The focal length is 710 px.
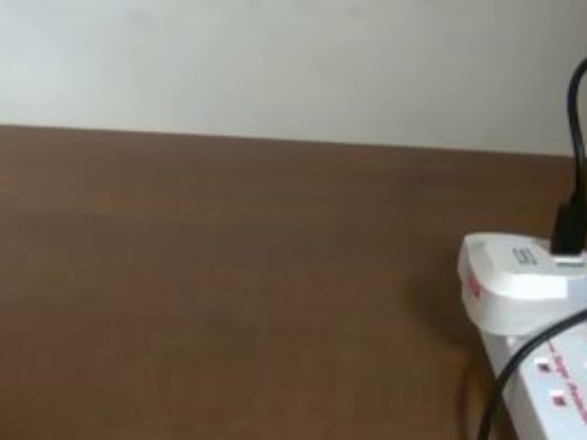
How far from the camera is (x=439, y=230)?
1.681 ft

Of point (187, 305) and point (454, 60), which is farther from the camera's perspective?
point (454, 60)

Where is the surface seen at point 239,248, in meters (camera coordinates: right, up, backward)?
(-0.036, -0.019, -0.468)

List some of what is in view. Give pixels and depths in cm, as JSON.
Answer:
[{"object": "white adapter", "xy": [537, 272], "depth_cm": 35.9}]

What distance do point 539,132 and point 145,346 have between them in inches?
16.59

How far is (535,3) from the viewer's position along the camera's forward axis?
0.585m

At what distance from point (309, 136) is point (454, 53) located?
138 mm

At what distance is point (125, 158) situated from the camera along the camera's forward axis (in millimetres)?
573

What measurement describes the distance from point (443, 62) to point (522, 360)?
325 millimetres

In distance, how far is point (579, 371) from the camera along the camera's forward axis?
0.347 m

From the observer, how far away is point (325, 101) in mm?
618

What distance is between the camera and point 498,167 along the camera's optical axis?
0.618 m

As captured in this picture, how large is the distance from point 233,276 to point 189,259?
0.034m

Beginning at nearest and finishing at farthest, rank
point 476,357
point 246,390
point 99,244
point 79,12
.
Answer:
point 246,390 → point 476,357 → point 99,244 → point 79,12

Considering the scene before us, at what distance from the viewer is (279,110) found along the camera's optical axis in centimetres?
62.1

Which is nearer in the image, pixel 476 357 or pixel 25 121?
pixel 476 357

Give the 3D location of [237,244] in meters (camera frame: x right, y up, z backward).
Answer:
(-0.038, -0.016, -0.473)

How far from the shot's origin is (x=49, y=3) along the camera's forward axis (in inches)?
22.31
